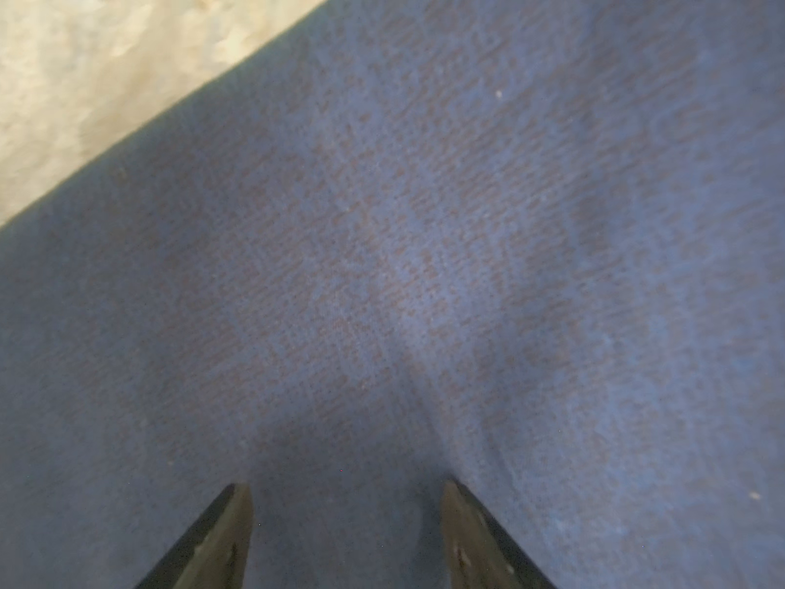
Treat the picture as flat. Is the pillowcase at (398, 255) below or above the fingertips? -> above
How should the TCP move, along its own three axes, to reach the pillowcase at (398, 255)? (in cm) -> right 1.2cm, up 5.9cm, forward 2.1cm
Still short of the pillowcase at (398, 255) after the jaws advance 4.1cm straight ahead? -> no
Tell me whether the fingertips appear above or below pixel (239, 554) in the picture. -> above
